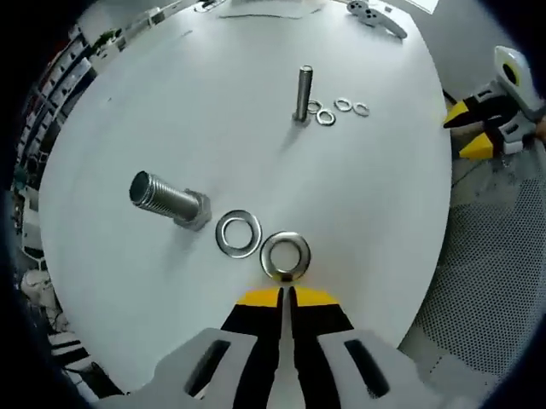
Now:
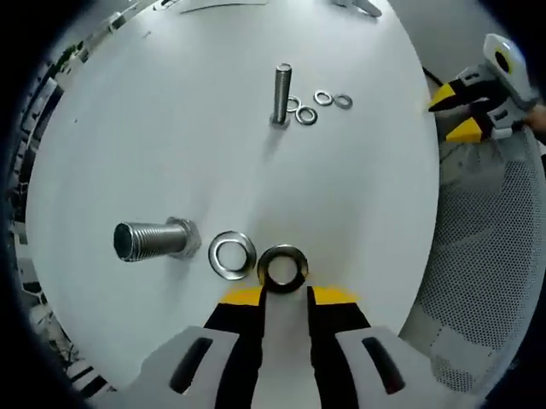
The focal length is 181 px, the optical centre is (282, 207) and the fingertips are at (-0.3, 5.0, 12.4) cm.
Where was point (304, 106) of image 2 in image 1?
[325, 110]
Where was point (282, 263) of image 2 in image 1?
[286, 250]
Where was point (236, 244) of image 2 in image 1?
[244, 223]
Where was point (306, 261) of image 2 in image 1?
[309, 252]
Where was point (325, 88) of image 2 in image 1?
[346, 96]
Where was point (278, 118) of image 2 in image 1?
[299, 115]
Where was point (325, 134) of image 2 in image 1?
[342, 136]
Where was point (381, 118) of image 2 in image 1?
[397, 128]
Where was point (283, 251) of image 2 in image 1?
[288, 239]
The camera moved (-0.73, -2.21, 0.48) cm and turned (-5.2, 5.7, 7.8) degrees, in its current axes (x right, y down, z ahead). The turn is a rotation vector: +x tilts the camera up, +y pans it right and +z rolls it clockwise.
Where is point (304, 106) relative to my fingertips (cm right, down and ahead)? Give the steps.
Match in image 1: (325, 110)
Lens distortion: too large to triangulate
Estimated depth ≈ 14.5 cm
Right of the camera ≈ 2.1 cm
Down from the camera ≈ -9.1 cm
Offset = (right, down, depth) - fingertips = (2.1, -9.1, 14.5) - (-0.3, 5.0, 12.4) = (2.4, -14.1, 2.1) cm
Between the fingers? no
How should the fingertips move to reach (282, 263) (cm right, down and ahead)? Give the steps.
Match in image 1: (286, 250)
Lens distortion: small
With the camera's turn undone = (286, 250) rotated by (5.2, -5.7, -7.8) degrees = (273, 233)
Shift in y = 233 - 263 = -30 px
Pixels from centre = 233 - 207 = 26 px
Depth = (focal length × move down - pixels from centre × move ahead) / shift = (181 × (-2.21) - 26 × 0.48) / (-30) = (-400.01 - 12.48) / (-30) = -412.49 / (-30) = 13.7 cm
Right of the camera ≈ 0.0 cm
Down from the camera ≈ 4.4 cm
Offset = (right, down, depth) - fingertips = (0.0, 4.4, 13.7) - (-0.3, 5.0, 12.4) = (0.3, -0.6, 1.3) cm
Between the fingers? maybe
